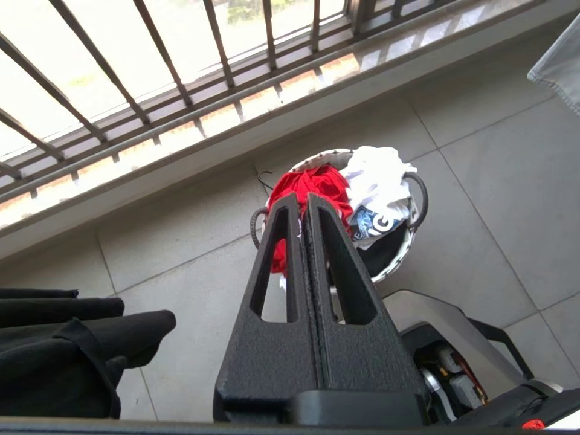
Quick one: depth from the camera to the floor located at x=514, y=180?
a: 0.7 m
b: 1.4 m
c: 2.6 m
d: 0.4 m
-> b
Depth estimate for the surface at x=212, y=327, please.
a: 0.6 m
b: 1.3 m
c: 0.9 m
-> b
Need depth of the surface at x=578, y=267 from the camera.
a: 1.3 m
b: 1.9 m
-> a
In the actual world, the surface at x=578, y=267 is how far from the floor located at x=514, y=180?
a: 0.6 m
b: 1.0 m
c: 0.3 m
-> c
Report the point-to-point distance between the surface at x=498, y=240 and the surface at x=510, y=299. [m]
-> 0.2 m
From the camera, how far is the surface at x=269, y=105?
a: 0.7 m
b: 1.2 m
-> b
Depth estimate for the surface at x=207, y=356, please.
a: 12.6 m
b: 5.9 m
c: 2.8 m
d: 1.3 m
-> d
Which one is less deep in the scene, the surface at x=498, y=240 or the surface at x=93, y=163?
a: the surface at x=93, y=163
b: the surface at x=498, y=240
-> a
